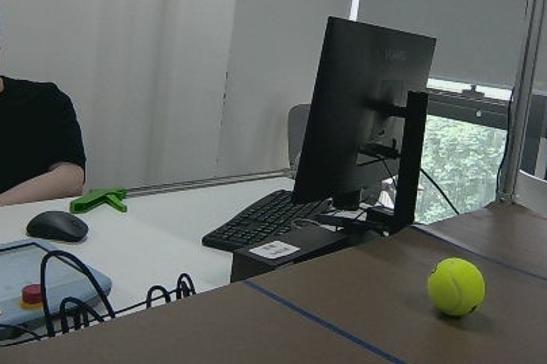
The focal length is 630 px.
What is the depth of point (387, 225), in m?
1.414
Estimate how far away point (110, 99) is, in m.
2.711
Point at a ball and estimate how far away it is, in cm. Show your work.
Pixel: (455, 283)
Opposite edges: (433, 270), (478, 304)
Size in the image = √((478 − 433)² + (304 − 270)²) = 56 px
Actual size ≈ 6.4 cm
Distance from the camera = focal length × actual size / size in the image = 630 × 6.4 / 56 = 72.0 cm
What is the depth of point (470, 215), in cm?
123.3
